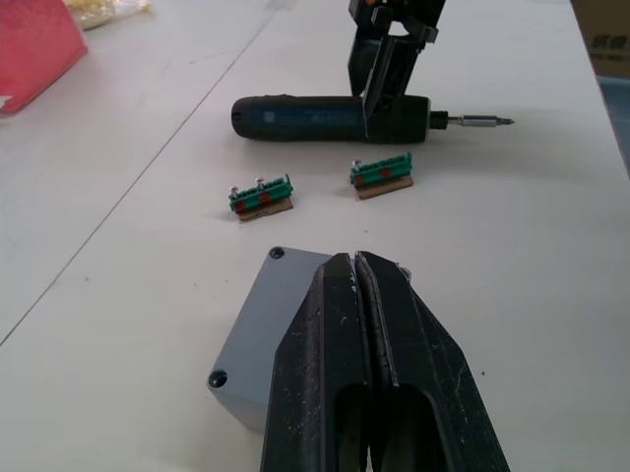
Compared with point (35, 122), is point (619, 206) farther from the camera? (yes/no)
No
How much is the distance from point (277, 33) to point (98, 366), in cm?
Approx. 46 centimeters
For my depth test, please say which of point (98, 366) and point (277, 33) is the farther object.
Point (277, 33)
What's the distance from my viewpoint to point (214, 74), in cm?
Approx. 46 centimeters
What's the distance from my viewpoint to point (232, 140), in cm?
Approx. 37 centimeters
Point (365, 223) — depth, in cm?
Approx. 28 centimeters
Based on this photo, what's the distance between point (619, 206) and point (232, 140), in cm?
Approx. 31 centimeters
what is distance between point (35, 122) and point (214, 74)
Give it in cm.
Approx. 21 centimeters
